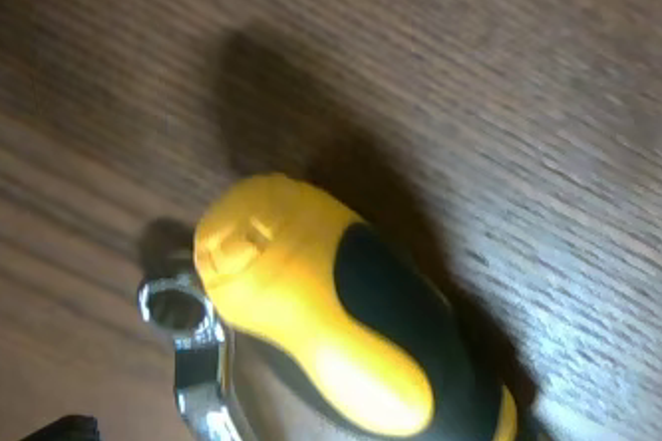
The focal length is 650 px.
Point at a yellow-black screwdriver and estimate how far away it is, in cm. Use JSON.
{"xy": [313, 287], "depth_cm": 9.5}
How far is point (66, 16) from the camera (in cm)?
10.6
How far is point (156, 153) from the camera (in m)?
0.117
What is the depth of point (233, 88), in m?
0.111
